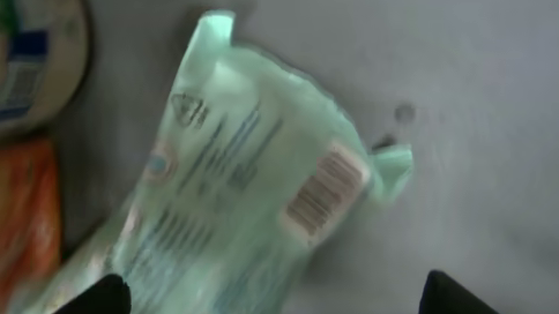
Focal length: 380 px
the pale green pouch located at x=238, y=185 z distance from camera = 10.7 centimetres
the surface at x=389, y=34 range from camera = 12.0 centimetres
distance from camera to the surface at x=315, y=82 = 12.4 centimetres
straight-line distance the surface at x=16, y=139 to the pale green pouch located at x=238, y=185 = 7.2 centimetres
